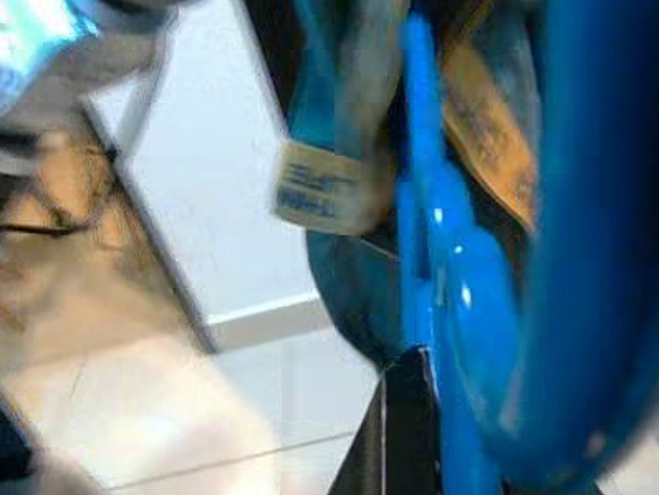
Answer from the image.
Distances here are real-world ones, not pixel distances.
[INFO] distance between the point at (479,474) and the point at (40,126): 30.1 cm
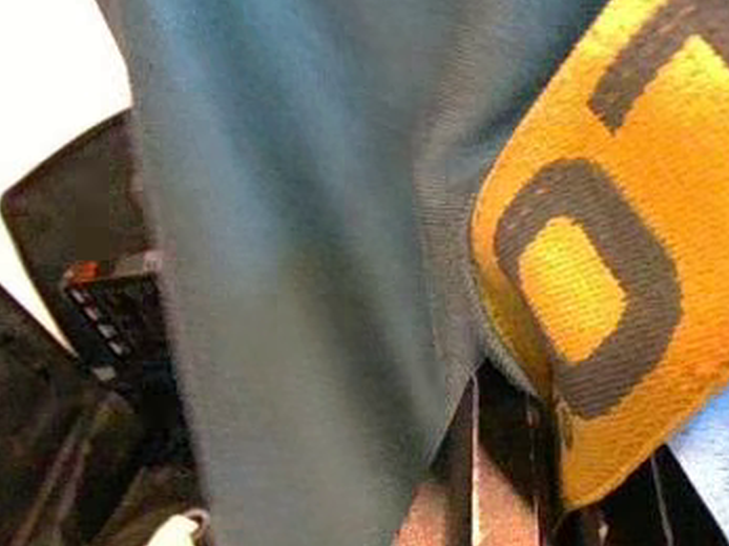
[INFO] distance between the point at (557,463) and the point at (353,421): 5.7 cm
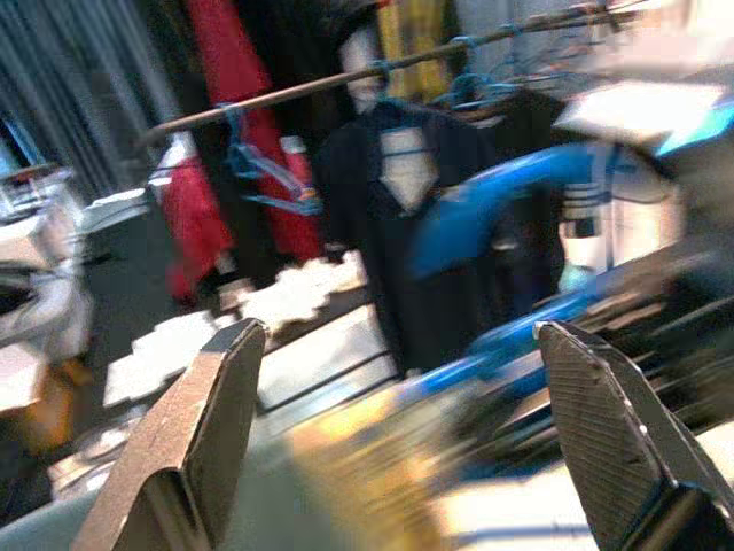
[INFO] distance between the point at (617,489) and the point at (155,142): 80.2 cm
